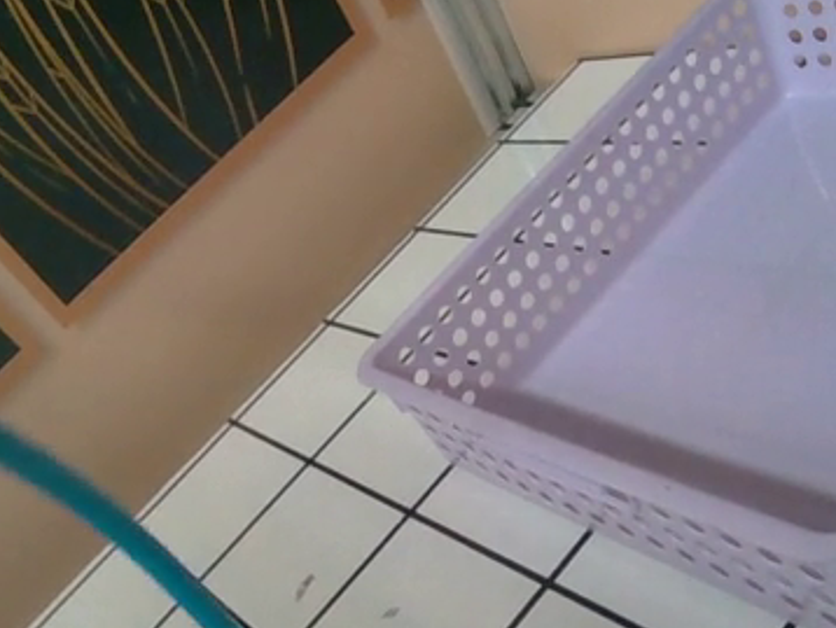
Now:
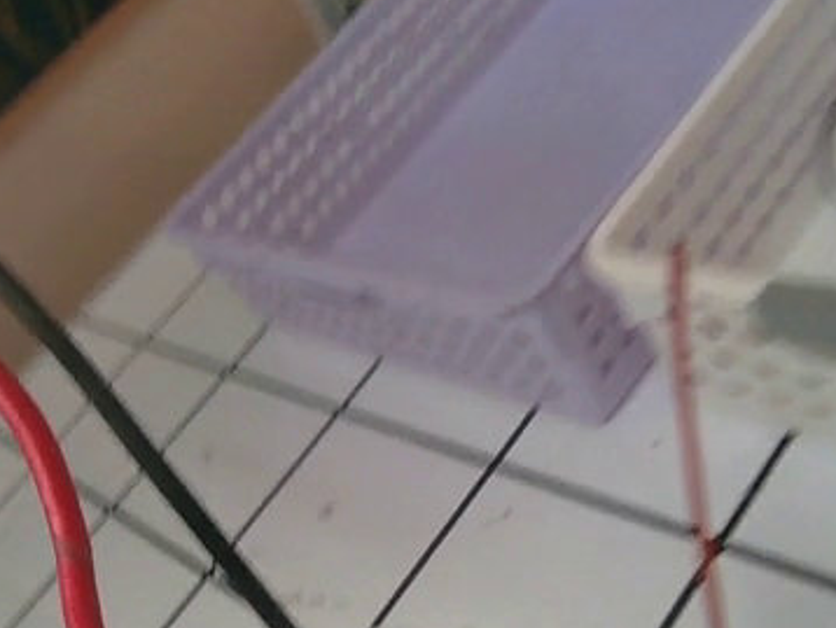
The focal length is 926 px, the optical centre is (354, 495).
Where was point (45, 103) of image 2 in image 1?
[209, 197]
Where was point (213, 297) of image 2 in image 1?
[386, 420]
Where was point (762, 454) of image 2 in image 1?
out of view
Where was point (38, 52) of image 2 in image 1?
[206, 146]
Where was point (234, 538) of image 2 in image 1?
out of view
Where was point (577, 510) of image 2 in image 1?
out of view
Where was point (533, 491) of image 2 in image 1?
out of view
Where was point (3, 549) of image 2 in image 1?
out of view
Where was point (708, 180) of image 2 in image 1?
out of view
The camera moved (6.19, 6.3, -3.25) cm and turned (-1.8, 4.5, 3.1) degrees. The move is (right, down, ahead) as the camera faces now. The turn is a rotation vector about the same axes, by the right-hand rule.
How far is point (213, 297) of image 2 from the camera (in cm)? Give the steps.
In image 1: (386, 420)
Lens distortion: small
Corrected for the turn = (386, 420) rotated by (1.8, -4.5, -3.1) degrees = (308, 391)
Parallax in x = 308 - 213 = 95 px
Pixels from centre = 308 - 354 = -46 px
Depth = (focal length * move right - pixels from centre * move ahead) / parallax = (926 * 6.19 - (-46) * (-3.25)) / 95 = (5731.94 - 149.5) / 95 = 5582.44 / 95 = 58.8 cm
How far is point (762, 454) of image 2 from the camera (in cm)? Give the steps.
In image 1: out of view, so can't triangulate
Depth ~ 31.5 cm
